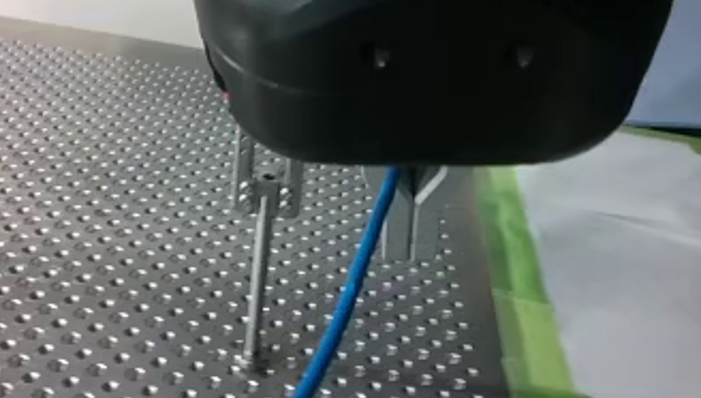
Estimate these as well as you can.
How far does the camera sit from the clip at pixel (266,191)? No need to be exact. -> 0.31 m
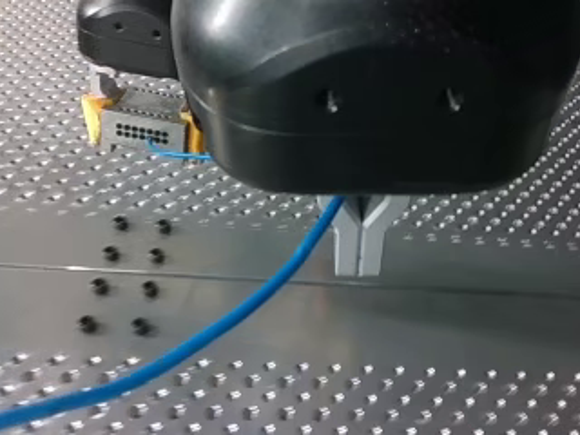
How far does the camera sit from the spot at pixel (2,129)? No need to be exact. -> 0.48 m
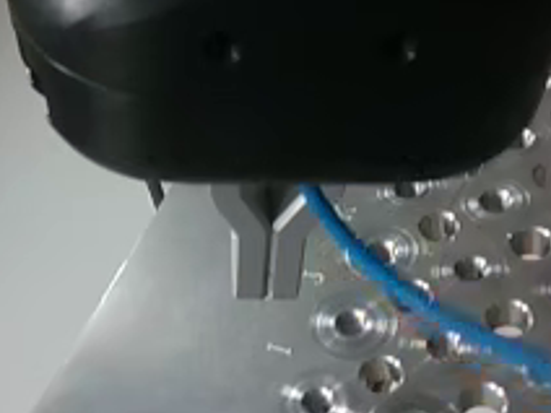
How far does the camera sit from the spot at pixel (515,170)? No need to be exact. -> 0.19 m
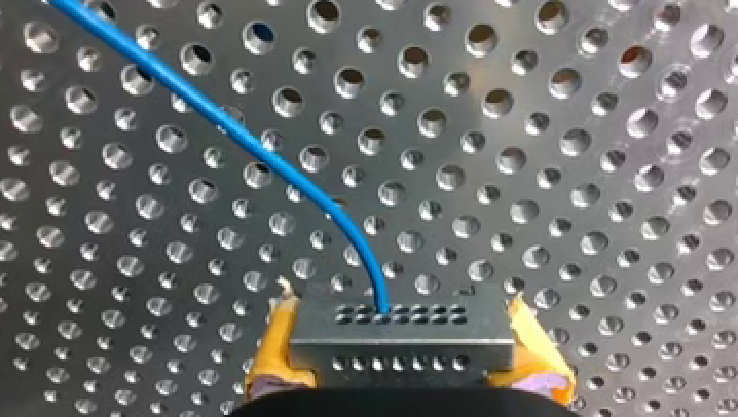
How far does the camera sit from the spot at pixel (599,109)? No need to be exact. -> 0.19 m
